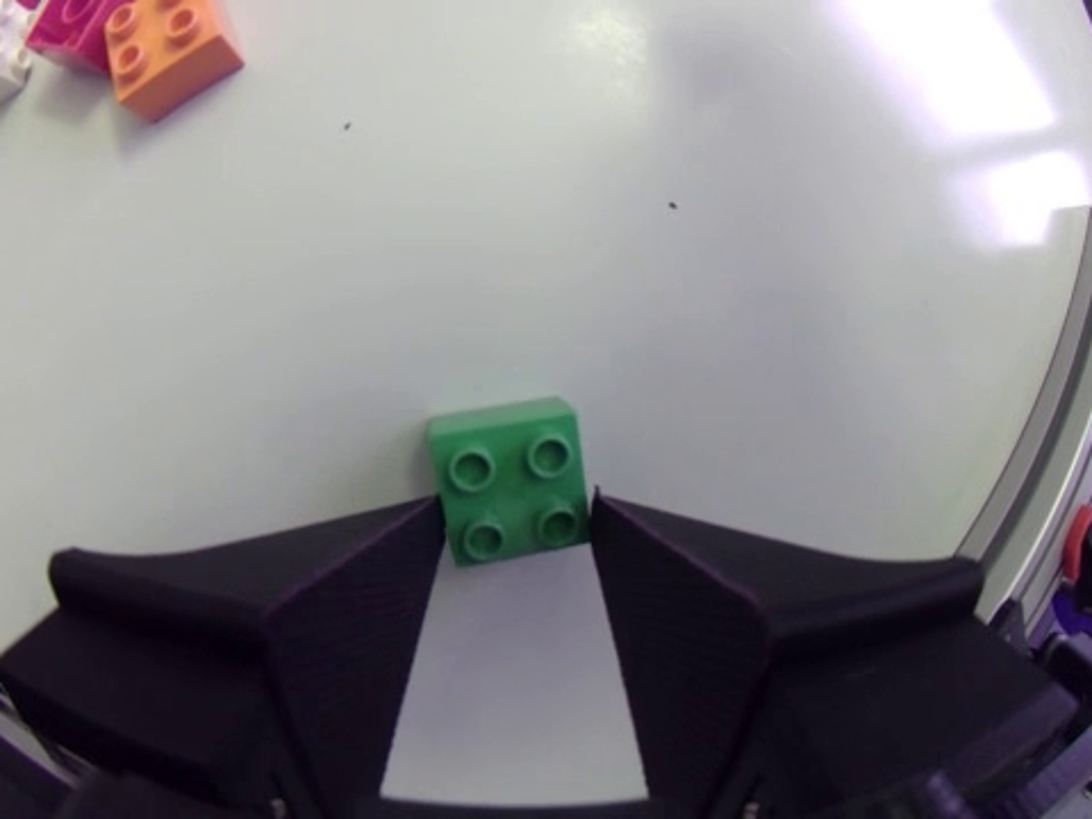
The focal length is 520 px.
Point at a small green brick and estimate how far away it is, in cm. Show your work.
Location: (517, 476)
Edges: (439, 493), (580, 468)
Span in the image = √((580 - 439)² + (493 - 468)²) = 143 px
Physical span ≈ 3.0 cm
Depth = focal length × physical span / span in the image = 520 × 3.0 / 143 = 10.9 cm
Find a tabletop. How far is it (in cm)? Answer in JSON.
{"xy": [765, 251], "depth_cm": 12.8}
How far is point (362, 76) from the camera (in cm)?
11.0
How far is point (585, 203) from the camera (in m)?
0.121
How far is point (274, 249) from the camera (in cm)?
11.3
